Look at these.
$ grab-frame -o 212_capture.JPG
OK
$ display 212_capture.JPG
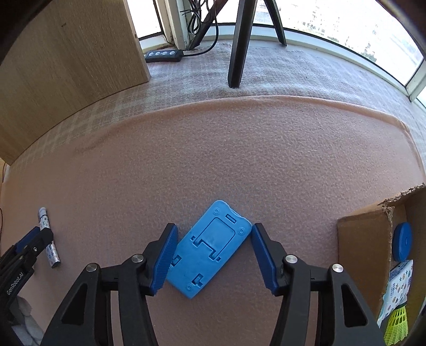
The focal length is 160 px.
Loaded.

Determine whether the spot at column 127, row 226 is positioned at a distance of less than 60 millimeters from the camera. nope
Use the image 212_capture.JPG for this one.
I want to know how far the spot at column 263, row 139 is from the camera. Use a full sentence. From where the picture was taken, the spot at column 263, row 139 is about 143 millimeters away.
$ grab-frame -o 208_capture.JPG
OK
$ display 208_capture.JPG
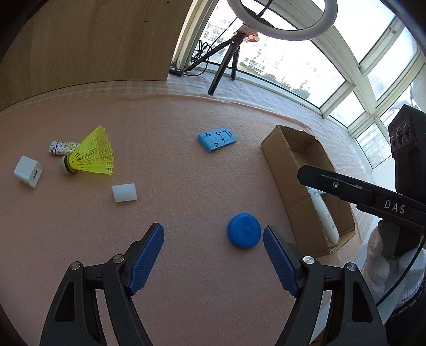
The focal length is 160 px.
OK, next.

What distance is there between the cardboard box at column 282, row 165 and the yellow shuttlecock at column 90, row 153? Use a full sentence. The actual distance between the cardboard box at column 282, row 165 and the yellow shuttlecock at column 90, row 153 is close to 308 millimeters.
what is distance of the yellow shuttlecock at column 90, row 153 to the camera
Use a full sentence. The distance between the lens and the yellow shuttlecock at column 90, row 153 is 159 millimeters.
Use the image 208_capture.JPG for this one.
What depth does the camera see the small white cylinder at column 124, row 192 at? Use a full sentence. The estimated depth of the small white cylinder at column 124, row 192 from the camera is 180 millimeters.
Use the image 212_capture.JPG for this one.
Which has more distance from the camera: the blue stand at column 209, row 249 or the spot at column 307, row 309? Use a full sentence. For the spot at column 307, row 309 versus the blue stand at column 209, row 249, the deeper object is the blue stand at column 209, row 249.
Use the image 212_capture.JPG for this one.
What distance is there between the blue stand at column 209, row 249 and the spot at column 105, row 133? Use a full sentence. Measured point to point, the blue stand at column 209, row 249 and the spot at column 105, row 133 are 171 millimeters apart.
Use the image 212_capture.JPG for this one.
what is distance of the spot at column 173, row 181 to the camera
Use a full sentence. The camera sees the spot at column 173, row 181 at a depth of 136 millimeters.
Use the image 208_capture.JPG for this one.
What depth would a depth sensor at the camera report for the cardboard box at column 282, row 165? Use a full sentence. Seen from the camera, the cardboard box at column 282, row 165 lies at a depth of 285 millimeters.
